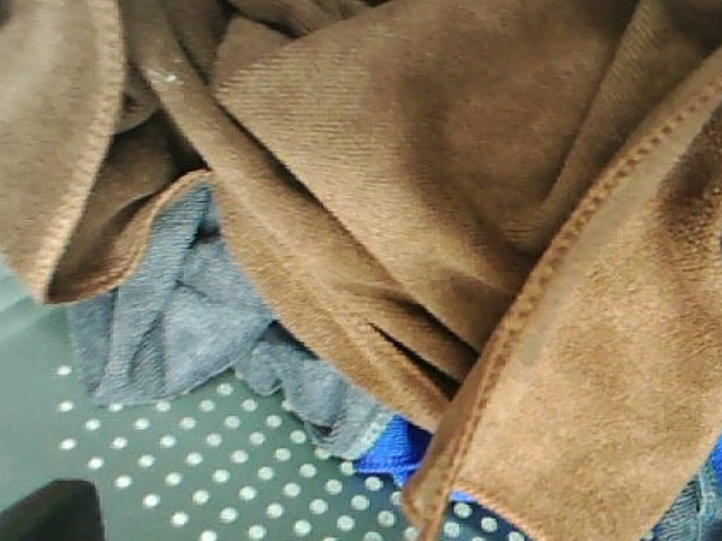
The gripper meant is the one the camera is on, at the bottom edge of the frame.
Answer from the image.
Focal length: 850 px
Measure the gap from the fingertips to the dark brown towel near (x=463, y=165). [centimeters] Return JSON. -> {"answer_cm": 10.1}
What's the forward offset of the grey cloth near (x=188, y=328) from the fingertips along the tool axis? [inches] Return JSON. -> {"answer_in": 6.1}
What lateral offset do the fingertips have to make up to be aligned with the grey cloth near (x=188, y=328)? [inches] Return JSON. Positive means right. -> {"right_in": -3.1}
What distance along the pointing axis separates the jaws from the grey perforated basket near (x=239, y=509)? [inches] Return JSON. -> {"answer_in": 4.8}
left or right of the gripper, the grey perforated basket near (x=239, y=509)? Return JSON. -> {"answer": "left"}
